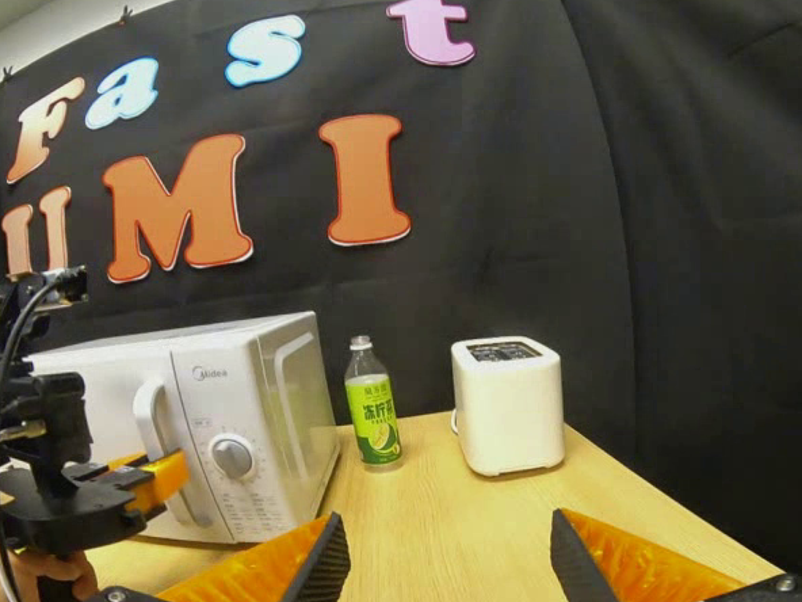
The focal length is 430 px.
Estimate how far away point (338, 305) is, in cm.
78.5
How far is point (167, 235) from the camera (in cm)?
71.2
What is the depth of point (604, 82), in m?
0.764
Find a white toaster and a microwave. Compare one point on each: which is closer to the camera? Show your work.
White toaster: at (510, 426), depth ≈ 46.5 cm
Microwave: at (207, 392), depth ≈ 32.2 cm
Comparison: 32.2 < 46.5
Closer to the camera: microwave
